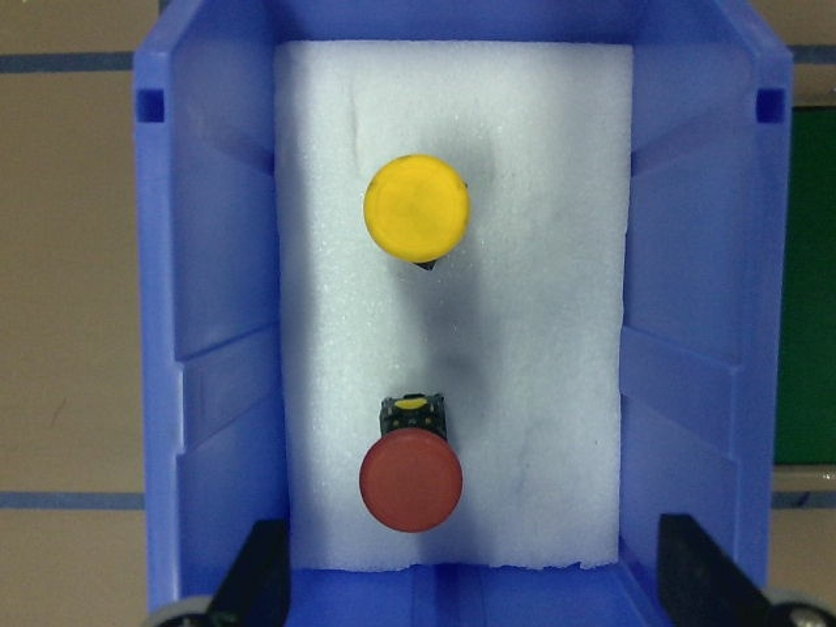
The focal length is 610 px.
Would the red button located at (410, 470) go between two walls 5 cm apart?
Yes

